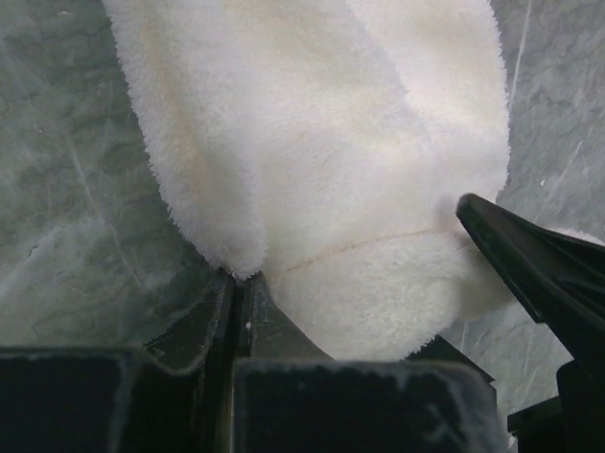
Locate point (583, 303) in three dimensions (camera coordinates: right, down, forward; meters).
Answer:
(0.086, 0.024, 0.135)

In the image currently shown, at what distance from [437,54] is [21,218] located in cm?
16.1

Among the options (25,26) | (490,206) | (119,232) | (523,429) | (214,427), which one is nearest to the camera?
(214,427)

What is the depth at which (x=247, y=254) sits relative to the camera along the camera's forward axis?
5.25 inches

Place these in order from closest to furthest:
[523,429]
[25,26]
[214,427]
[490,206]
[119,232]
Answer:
[214,427] → [25,26] → [119,232] → [490,206] → [523,429]

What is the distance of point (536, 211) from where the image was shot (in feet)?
0.875

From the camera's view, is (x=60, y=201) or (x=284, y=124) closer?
(x=60, y=201)

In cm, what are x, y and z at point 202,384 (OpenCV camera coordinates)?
(-1.3, 2.0, 5.1)

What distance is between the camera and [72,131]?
11.5 centimetres

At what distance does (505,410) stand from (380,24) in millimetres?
261

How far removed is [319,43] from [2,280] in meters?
0.125

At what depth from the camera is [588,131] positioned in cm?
28.5

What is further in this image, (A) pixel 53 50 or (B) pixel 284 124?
(B) pixel 284 124

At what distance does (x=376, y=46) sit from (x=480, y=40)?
0.052 meters

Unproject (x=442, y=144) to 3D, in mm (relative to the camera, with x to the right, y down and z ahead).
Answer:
(55, -33, 171)

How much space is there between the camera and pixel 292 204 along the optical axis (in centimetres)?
14.4

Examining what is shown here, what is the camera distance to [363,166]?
0.505 ft

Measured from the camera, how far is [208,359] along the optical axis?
71mm

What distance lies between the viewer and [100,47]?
4.56 inches

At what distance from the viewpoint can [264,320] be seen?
9.6 centimetres

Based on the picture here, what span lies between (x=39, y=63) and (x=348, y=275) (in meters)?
0.116

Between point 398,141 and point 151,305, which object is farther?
point 398,141

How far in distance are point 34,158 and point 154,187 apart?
0.036m
